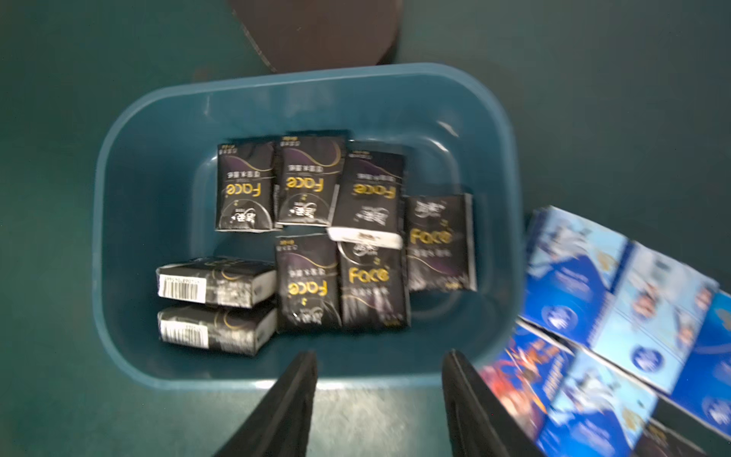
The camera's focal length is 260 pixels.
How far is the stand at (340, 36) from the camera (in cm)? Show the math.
Real size ≈ 12.8 cm
Endpoints: (246, 36), (398, 36)
Apparent size = 398 - 246 = 152 px
Distance from the camera = focal length · real size / apparent size = 260 · 12.8 / 152 = 21.9 cm
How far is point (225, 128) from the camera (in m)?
0.196
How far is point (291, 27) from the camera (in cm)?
21.2
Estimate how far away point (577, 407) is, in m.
0.170
